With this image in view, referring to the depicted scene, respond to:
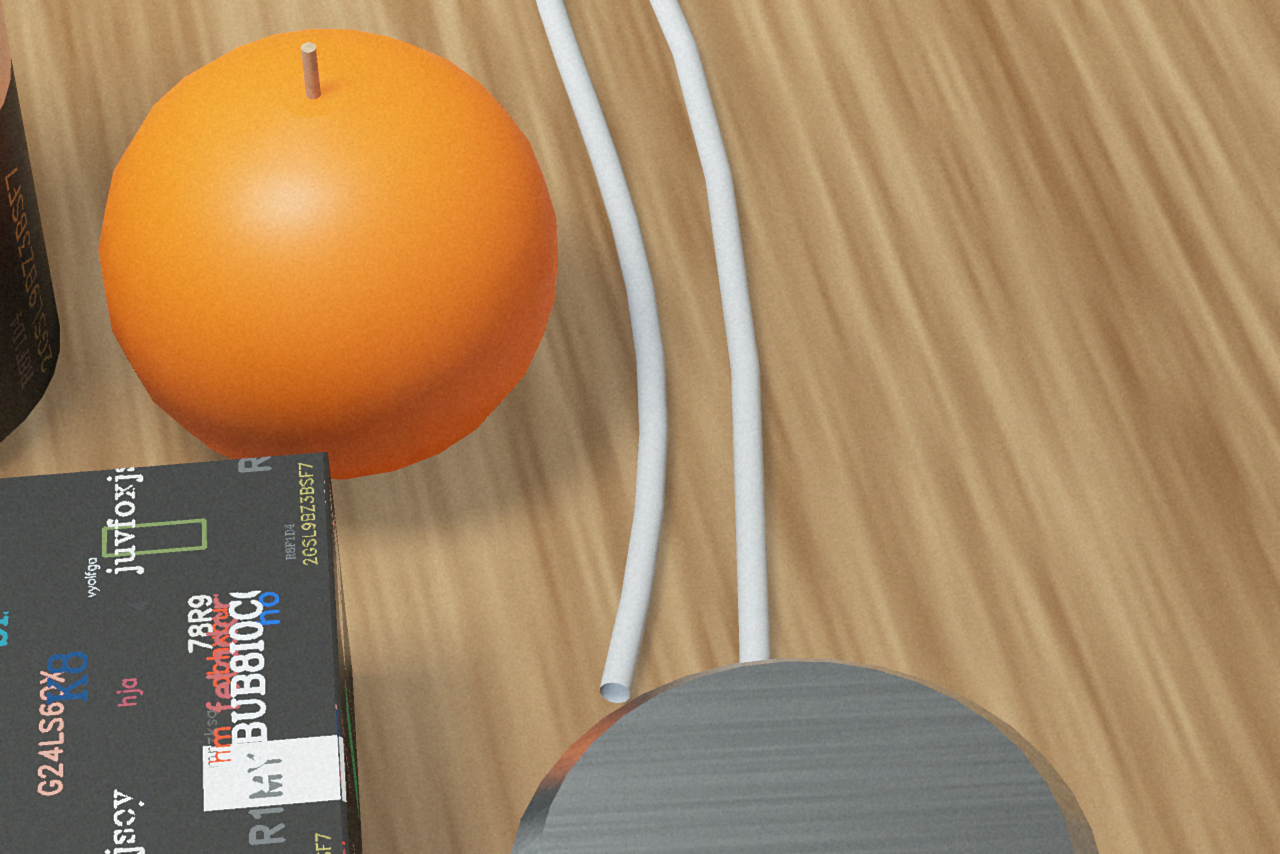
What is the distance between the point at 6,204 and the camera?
61.8cm

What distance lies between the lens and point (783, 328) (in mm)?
669

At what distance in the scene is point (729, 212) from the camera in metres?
0.68

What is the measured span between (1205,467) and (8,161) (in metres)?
0.21

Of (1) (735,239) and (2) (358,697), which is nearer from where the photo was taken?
(2) (358,697)

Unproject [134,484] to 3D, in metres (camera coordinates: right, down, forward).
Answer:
(-0.079, 0.009, 0.569)

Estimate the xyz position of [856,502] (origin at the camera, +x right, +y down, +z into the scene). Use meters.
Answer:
(0.038, 0.013, 0.639)

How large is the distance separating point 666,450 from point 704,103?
9.1 centimetres

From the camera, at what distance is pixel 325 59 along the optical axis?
613 mm

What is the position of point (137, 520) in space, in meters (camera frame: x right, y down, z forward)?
(-0.078, 0.014, 0.563)

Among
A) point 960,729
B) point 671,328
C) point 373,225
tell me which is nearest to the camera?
point 960,729

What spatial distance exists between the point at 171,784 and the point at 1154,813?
0.16m

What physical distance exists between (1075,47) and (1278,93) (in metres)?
0.04

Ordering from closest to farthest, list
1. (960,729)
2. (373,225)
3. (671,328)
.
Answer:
(960,729), (373,225), (671,328)

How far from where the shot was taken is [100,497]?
0.57m

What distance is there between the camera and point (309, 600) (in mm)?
551

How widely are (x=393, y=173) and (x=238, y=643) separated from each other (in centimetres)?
9.3

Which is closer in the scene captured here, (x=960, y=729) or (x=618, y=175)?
(x=960, y=729)

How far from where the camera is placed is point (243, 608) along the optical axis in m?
0.55

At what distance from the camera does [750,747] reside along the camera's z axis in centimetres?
46.0

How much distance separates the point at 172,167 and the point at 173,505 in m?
0.07

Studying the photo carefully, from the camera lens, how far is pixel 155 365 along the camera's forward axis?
2.008 feet

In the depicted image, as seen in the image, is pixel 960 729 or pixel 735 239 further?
pixel 735 239
